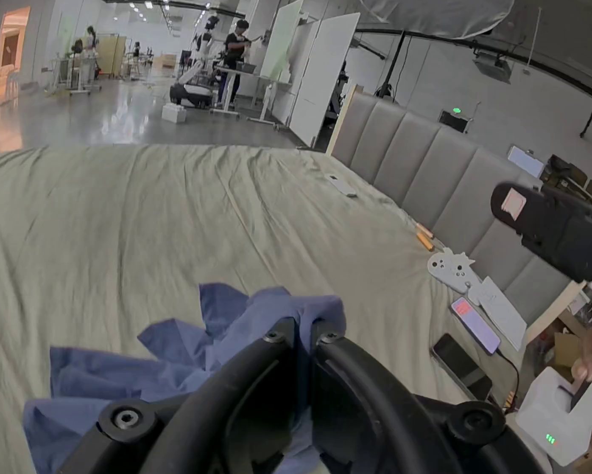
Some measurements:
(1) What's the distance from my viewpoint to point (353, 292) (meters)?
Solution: 0.427 m
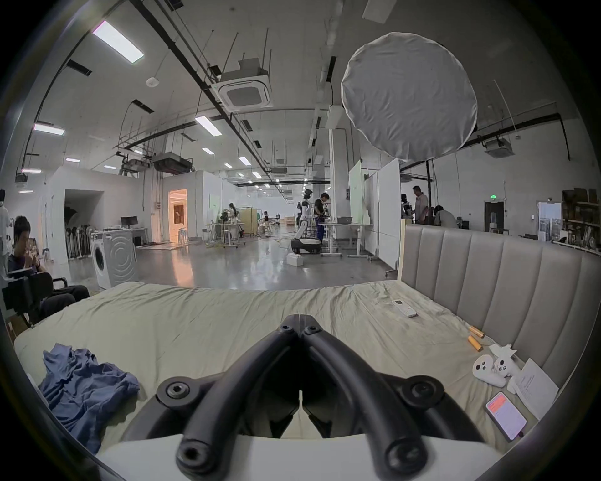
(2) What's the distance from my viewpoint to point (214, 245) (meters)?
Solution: 5.404 m
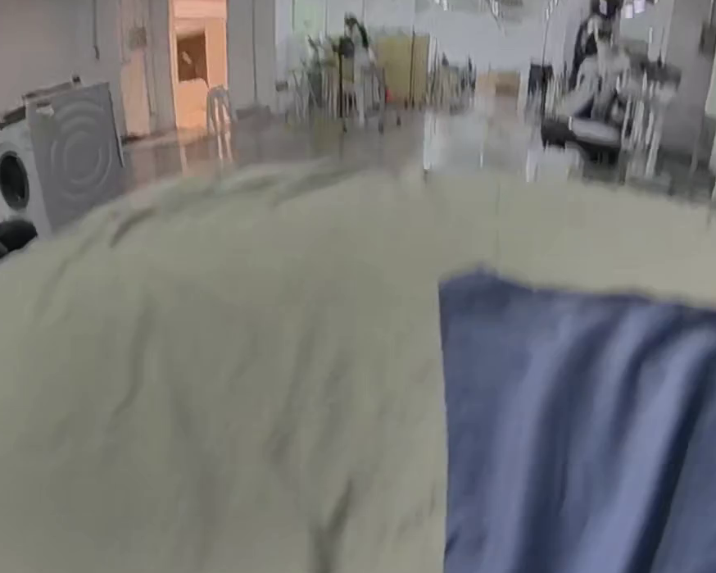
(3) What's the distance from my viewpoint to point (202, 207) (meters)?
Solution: 0.779 m
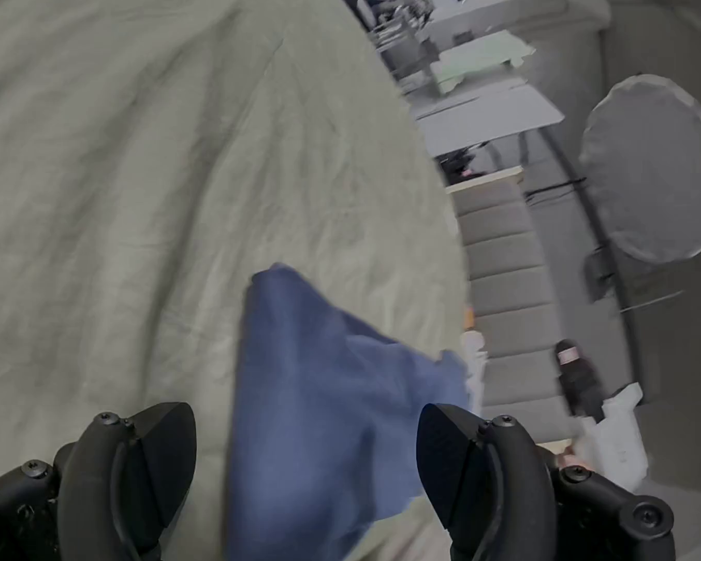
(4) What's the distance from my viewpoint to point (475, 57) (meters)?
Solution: 3.055 m
